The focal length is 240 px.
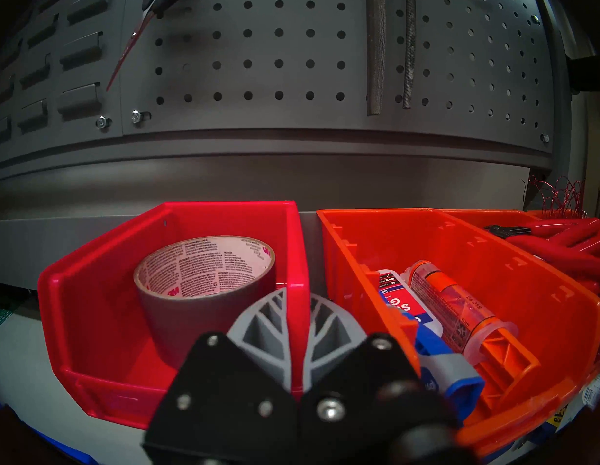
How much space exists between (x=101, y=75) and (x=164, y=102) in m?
0.071

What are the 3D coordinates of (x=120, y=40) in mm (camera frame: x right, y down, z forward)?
(-156, -167, 157)

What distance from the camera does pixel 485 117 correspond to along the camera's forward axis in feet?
0.652

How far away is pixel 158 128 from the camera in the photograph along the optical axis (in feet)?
0.612

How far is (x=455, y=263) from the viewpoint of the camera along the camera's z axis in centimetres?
15.2

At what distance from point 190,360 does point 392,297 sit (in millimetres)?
135

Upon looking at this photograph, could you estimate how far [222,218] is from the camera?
0.630 feet

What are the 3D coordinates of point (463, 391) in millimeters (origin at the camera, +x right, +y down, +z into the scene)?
(56, 55, 70)

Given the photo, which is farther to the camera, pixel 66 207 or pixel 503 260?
pixel 66 207

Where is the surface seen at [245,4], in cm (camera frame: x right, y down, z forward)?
(-4.4, -18.5, 15.8)

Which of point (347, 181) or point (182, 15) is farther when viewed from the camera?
point (347, 181)

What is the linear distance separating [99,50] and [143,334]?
24.3cm

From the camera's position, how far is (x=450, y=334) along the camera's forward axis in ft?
0.400

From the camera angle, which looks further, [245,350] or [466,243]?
[466,243]

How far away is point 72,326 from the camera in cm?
9.3

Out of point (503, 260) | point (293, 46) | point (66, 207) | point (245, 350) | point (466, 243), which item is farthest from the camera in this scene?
point (66, 207)

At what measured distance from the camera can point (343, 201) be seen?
1.097ft

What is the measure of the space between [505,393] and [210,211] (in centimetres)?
21.4

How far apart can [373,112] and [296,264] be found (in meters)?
0.136

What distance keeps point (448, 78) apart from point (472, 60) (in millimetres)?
36

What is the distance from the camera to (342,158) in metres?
0.318

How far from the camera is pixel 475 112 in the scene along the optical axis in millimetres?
197

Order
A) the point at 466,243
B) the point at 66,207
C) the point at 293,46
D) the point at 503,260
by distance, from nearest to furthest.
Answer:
the point at 503,260
the point at 466,243
the point at 293,46
the point at 66,207
